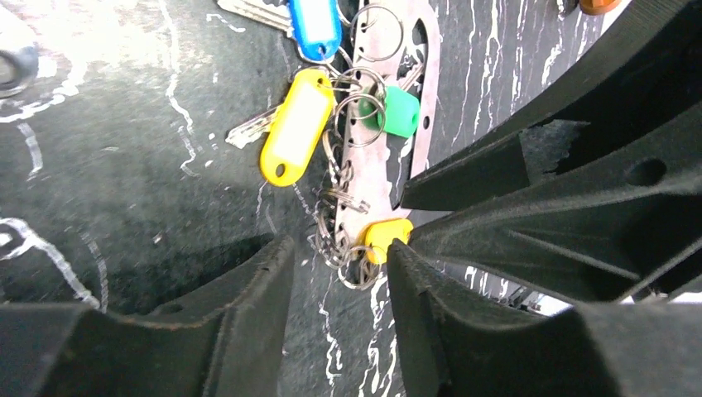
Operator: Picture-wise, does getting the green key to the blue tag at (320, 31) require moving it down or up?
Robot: up
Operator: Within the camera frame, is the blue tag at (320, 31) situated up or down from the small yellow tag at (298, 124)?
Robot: up
